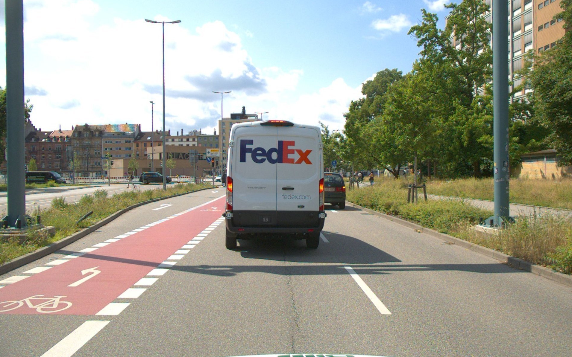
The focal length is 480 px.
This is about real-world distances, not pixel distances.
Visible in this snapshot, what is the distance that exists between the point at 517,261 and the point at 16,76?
33.9ft

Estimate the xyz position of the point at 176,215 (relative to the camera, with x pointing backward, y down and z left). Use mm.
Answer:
(-18368, 1343, 4149)

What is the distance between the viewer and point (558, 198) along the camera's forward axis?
19398 millimetres

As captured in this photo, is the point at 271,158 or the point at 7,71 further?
the point at 7,71

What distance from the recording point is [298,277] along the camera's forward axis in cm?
741

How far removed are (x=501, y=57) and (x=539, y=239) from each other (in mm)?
4339

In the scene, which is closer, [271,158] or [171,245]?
[271,158]

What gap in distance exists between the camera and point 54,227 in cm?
1152

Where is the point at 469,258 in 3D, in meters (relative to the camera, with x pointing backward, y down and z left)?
(-9.26, 1.46, -3.53)

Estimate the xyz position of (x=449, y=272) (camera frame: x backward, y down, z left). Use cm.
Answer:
(-778, 145, -264)

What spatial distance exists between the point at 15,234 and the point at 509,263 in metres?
9.34

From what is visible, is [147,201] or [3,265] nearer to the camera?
[3,265]

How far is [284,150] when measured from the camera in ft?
30.3

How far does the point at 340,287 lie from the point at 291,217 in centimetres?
264

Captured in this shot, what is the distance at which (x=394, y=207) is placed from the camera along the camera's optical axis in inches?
734

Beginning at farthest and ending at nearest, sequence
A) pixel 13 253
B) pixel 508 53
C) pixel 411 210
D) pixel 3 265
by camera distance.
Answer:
1. pixel 411 210
2. pixel 508 53
3. pixel 13 253
4. pixel 3 265

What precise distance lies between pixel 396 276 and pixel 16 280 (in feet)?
18.2

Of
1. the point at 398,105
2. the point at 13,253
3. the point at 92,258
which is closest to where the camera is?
the point at 13,253

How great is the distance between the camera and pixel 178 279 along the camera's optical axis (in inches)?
280

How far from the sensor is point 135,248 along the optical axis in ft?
32.9

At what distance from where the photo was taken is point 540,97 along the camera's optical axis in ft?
83.6

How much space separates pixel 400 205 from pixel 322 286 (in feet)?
41.4

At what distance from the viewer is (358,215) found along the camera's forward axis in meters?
19.7
